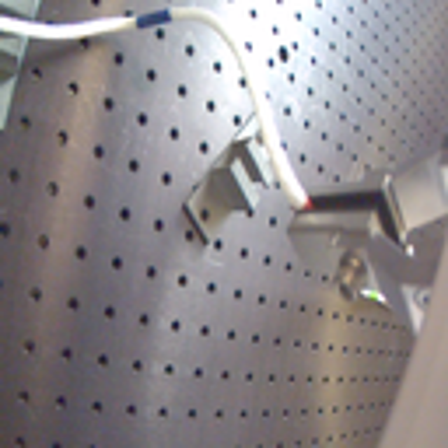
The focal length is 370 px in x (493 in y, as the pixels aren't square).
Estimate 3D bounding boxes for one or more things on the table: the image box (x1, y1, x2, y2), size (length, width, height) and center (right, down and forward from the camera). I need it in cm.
gray metal bracket: [186, 119, 273, 242]; [7.8, 3.9, 2.9]; [1.1, -2.3, 26.3] cm

